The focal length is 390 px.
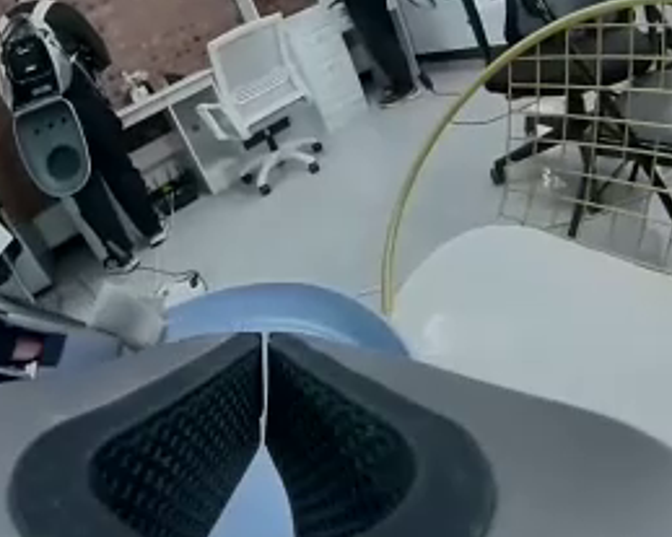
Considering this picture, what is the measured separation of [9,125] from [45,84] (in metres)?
1.089

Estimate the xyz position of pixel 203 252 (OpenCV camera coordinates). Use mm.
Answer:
(-625, -56, 1824)

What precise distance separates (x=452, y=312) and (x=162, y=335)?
1.189ft

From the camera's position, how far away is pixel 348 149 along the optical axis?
220.0 cm

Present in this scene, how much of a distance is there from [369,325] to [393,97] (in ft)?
8.566

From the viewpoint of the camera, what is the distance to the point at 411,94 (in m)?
2.505

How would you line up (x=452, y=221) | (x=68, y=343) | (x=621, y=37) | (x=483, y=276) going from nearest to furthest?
1. (x=68, y=343)
2. (x=483, y=276)
3. (x=621, y=37)
4. (x=452, y=221)

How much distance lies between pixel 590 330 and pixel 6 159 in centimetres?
294.5

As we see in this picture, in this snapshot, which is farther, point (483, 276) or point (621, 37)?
point (621, 37)

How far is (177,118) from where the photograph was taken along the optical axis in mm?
2117

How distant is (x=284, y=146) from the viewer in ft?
7.412

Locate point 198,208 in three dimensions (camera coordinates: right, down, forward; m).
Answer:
(-0.829, -0.337, 2.270)

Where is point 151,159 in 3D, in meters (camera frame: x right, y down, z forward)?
(-1.258, -0.701, 2.414)

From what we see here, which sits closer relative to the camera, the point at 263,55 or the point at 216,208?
the point at 263,55

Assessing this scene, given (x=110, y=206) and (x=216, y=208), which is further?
(x=216, y=208)

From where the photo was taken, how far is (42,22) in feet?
3.878

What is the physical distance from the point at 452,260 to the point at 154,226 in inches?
72.27

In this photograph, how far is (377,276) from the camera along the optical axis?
1324 mm

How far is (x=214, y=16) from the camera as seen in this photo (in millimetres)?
2366

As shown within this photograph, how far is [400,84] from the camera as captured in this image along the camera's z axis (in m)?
2.430

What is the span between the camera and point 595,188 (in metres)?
1.122

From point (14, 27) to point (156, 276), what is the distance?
132.7 centimetres

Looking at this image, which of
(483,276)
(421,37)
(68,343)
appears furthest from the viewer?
(421,37)
